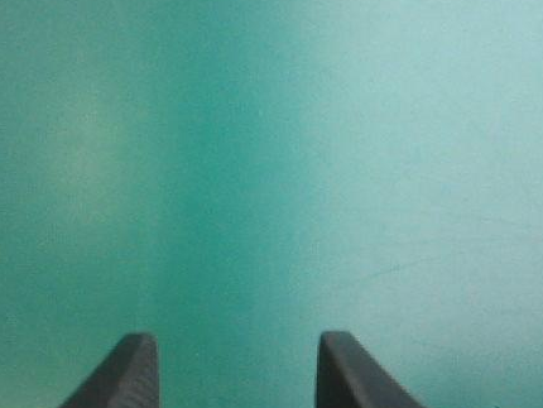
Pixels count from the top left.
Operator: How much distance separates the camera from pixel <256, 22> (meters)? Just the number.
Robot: 0.457
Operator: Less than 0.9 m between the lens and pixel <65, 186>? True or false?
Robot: True.
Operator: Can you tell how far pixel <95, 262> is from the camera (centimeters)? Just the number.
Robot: 38.9
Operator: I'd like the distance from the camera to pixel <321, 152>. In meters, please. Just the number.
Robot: 0.412
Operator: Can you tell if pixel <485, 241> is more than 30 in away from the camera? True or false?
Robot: False.
